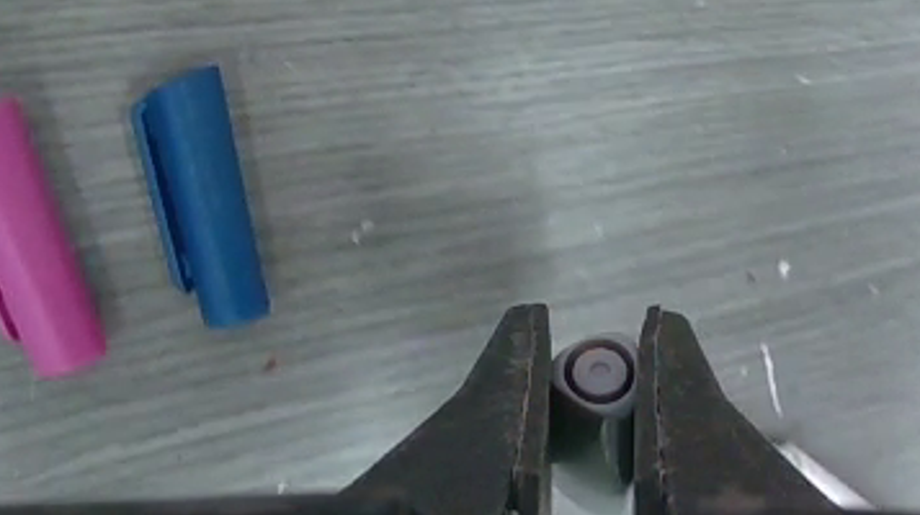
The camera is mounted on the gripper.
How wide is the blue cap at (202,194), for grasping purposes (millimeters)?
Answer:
around 15 millimeters
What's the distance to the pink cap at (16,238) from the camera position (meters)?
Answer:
around 0.149 meters
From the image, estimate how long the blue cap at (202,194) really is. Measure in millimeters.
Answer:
around 41 millimeters
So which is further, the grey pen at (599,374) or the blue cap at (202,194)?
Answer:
the blue cap
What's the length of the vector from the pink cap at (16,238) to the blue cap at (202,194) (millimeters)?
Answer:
around 27 millimeters
